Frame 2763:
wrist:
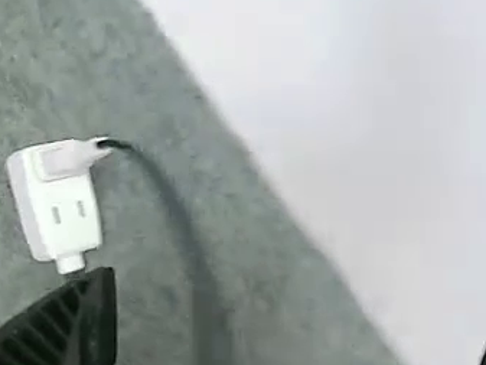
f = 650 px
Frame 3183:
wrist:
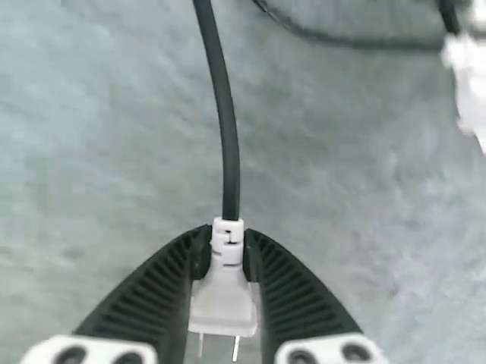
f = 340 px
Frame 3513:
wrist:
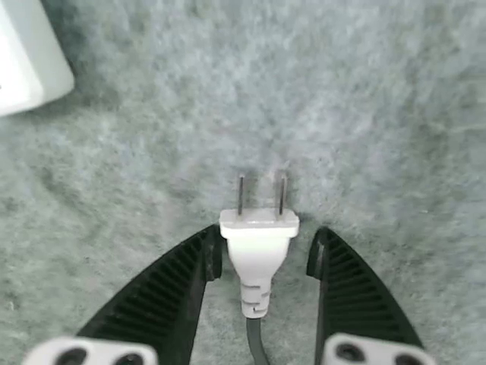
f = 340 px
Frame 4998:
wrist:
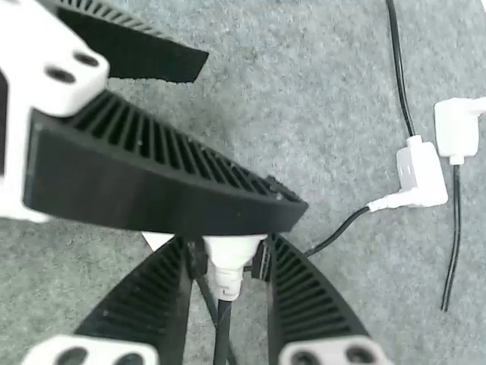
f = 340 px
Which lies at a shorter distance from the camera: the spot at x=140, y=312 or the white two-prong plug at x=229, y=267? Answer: the spot at x=140, y=312
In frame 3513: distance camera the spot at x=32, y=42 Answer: roughly 8.3 cm
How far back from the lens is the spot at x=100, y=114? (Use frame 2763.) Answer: roughly 31.4 cm
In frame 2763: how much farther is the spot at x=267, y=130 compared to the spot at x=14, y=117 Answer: roughly 8.0 cm
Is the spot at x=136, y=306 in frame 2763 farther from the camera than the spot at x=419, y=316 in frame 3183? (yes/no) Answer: yes
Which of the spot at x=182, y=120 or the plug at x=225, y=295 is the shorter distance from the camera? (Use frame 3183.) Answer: the plug at x=225, y=295
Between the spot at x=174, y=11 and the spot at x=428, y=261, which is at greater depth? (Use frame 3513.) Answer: the spot at x=428, y=261
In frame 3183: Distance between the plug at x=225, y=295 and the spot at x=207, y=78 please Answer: roughly 9.2 cm
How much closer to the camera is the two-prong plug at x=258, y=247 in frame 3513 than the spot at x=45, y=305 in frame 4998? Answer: 8.3 cm
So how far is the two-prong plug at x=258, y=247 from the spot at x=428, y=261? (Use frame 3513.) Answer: roughly 6.9 cm
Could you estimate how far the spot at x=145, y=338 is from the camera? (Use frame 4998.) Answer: roughly 8.1 cm
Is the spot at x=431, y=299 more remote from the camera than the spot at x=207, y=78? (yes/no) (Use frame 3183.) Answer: yes
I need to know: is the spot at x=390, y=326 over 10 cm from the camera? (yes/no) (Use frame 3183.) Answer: yes
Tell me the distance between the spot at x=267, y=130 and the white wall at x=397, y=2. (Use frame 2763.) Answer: roughly 10.9 cm
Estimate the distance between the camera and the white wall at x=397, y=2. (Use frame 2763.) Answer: roughly 28.0 cm
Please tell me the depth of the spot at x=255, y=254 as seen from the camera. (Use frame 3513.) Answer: roughly 11.3 cm
